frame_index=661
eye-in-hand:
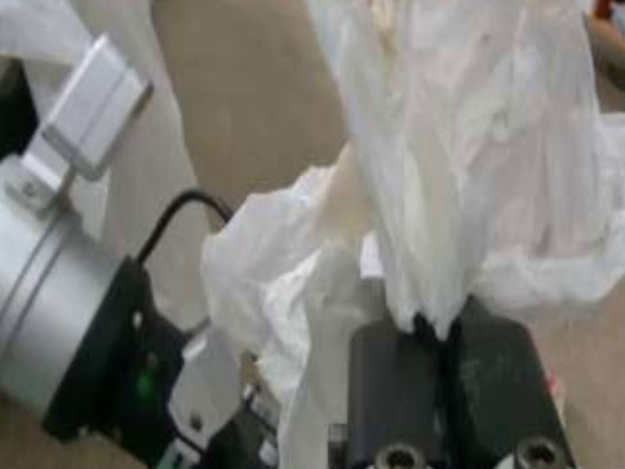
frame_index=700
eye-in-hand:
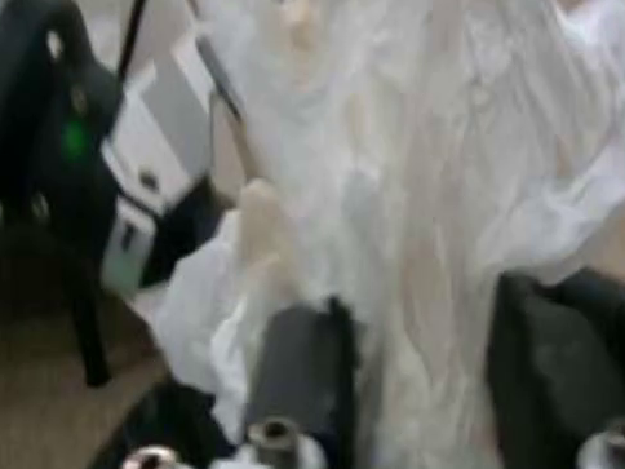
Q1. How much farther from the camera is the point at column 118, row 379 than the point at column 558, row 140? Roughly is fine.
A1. 0.65 meters

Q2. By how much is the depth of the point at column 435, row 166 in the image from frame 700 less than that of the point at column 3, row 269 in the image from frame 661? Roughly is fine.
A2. 0.15 meters

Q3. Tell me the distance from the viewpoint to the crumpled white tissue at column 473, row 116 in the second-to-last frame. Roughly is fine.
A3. 0.12 meters

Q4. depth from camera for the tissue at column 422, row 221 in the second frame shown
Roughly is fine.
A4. 0.12 meters

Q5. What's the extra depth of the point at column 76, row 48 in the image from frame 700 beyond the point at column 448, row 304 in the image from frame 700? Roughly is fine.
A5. 0.10 meters

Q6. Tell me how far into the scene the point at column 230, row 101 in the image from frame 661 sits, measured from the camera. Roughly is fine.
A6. 1.57 meters

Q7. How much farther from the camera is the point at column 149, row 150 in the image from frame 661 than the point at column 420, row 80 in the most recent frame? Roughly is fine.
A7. 0.59 meters

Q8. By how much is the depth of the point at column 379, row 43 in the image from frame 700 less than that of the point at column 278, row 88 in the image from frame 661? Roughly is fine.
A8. 1.53 meters

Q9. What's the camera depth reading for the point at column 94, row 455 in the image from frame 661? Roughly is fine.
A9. 0.78 meters

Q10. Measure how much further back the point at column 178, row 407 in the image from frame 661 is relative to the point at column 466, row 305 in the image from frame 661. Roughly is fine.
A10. 0.18 meters

